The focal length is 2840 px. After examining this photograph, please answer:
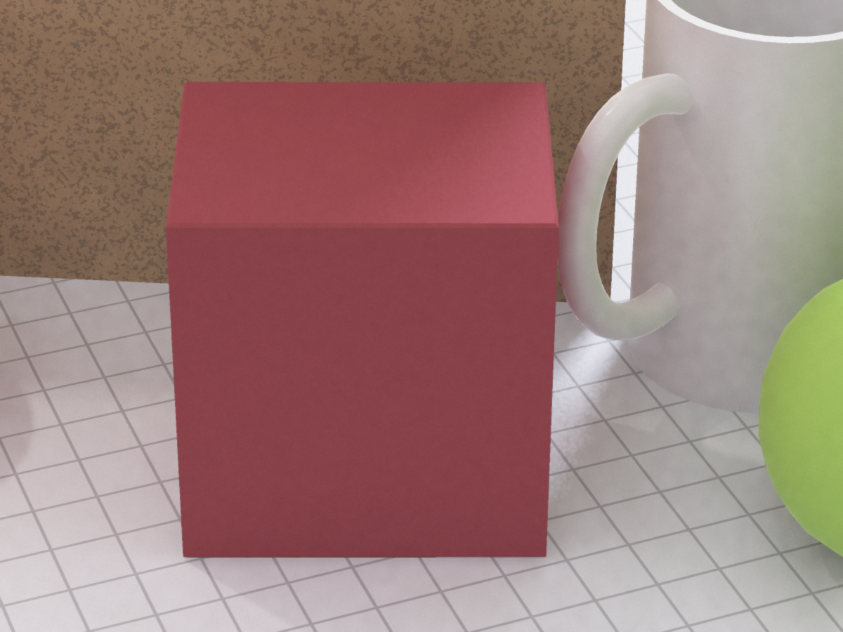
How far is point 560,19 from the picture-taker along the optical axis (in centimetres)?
74.1

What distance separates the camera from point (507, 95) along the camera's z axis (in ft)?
2.267

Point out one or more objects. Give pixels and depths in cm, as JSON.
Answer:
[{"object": "mug", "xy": [716, 192], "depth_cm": 71.3}]

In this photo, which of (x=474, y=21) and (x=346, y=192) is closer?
(x=346, y=192)

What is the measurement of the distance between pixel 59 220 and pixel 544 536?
0.594ft

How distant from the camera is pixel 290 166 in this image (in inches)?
26.07

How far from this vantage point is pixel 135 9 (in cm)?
74.9

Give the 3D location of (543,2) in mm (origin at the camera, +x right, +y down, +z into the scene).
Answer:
(32, -82, 739)

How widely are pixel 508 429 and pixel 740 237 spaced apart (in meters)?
0.088

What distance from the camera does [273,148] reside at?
669 mm

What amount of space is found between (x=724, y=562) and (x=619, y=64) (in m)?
0.139

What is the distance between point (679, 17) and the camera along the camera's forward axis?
0.696 m

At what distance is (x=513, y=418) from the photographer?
671 millimetres

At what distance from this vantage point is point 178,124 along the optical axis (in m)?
0.768

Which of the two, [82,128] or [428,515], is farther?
[82,128]

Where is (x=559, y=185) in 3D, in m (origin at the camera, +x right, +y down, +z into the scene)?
(0.037, -0.035, 0.769)

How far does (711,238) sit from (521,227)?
0.094 m

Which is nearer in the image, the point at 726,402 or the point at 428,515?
the point at 428,515
